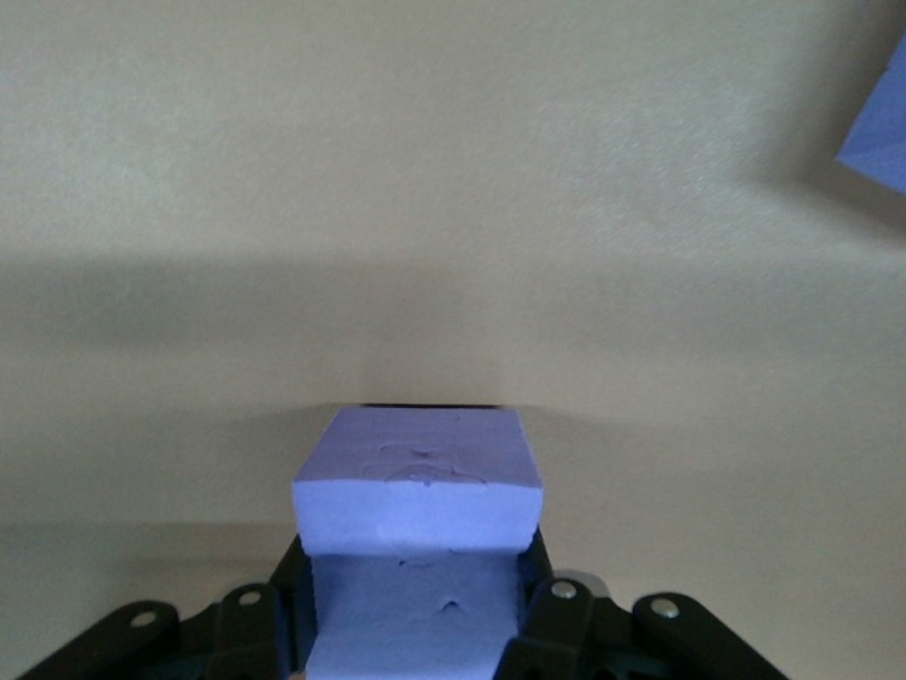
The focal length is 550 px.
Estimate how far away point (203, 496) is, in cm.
19.8
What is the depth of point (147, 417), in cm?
19.3
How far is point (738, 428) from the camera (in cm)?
19.8
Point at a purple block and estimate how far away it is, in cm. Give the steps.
Position in the image: (394, 480)
Edge pixels: (295, 480), (540, 480)
Apparent span = 540 − 295 = 245 px
True span ≈ 5.7 cm
Depth = focal length × true span ÷ apparent span = 550 × 5.7 ÷ 245 = 12.8 cm
